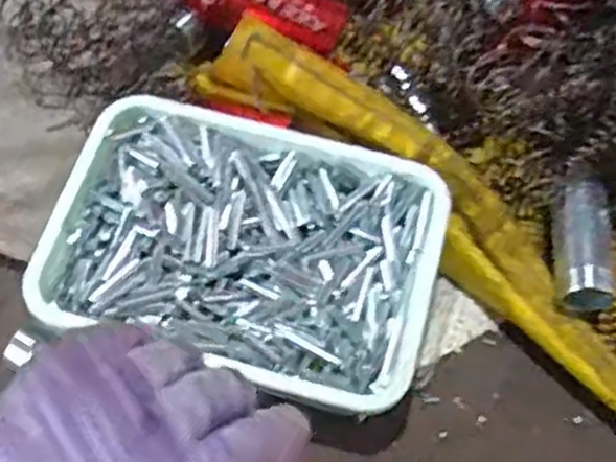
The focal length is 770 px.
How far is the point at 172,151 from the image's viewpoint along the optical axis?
0.372m

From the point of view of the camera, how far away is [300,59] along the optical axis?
0.371 m

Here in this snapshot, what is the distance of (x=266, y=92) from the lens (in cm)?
39.4

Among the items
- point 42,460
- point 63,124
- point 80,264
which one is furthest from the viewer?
point 63,124

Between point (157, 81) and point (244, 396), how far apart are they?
224 millimetres

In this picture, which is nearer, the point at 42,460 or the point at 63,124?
the point at 42,460

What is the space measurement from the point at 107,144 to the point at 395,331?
164mm

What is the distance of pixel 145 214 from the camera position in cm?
35.9

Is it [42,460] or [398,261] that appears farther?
[398,261]

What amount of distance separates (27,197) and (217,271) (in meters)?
0.112

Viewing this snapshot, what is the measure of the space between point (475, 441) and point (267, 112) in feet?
0.632

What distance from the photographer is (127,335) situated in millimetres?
274

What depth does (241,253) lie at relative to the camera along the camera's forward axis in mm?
369

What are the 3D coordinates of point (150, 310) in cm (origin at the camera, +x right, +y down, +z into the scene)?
(-7.2, 3.6, 33.9)

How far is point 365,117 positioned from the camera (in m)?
0.376

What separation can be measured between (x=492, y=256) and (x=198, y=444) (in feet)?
0.639

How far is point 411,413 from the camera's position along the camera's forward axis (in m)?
0.355

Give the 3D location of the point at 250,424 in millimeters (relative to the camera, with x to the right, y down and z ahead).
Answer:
(-20, 66, 255)

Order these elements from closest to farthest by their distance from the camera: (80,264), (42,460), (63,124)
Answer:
(42,460) < (80,264) < (63,124)

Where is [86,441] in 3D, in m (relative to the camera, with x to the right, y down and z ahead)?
(-0.073, 0.069, 0.240)

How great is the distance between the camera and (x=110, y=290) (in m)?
0.340

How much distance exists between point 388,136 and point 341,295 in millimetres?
81

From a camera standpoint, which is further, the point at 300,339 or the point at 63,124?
the point at 63,124
